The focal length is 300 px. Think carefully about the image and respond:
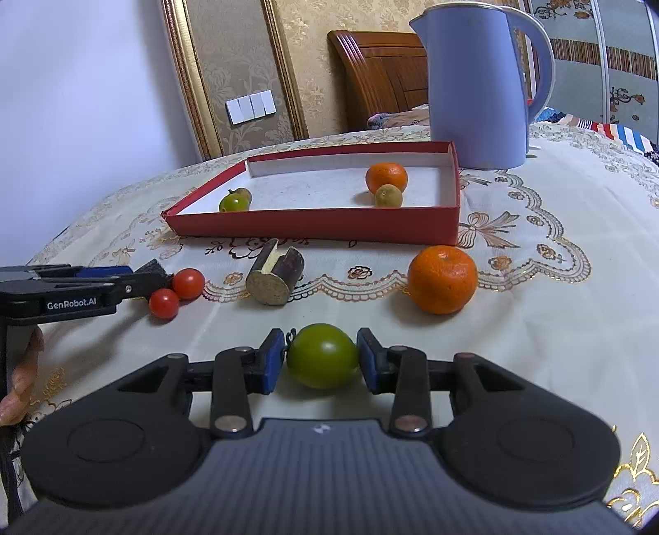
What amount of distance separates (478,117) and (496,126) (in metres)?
0.03

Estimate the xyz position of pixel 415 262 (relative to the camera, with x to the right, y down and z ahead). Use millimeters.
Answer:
(58, 1, 182)

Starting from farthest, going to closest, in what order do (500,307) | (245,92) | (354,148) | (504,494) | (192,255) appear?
(245,92) → (354,148) → (192,255) → (500,307) → (504,494)

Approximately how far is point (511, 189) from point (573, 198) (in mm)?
80

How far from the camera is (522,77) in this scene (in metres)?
0.30

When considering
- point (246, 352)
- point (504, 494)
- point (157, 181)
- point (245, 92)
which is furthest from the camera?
point (245, 92)

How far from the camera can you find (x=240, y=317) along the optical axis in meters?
0.21

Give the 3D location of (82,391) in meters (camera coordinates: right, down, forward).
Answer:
(-0.185, 0.102, 0.168)

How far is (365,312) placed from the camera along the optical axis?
195 mm

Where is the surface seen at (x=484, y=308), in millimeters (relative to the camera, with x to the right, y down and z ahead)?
(102, 30, 172)

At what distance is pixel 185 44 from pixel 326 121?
0.67m

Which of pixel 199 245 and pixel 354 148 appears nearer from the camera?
pixel 199 245

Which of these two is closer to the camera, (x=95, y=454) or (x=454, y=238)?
(x=95, y=454)

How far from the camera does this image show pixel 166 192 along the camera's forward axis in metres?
0.57

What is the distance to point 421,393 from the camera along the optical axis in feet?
0.22

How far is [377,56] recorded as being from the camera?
113.7 cm

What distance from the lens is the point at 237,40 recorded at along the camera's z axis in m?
0.85

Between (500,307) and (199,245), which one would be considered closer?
(500,307)

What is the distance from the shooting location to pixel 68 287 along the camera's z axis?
0.467ft

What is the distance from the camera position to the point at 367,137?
1.929 feet

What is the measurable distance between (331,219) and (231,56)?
3.199 feet

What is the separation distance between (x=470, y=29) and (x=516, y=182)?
0.679 feet

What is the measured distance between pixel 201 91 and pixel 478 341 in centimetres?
105.5
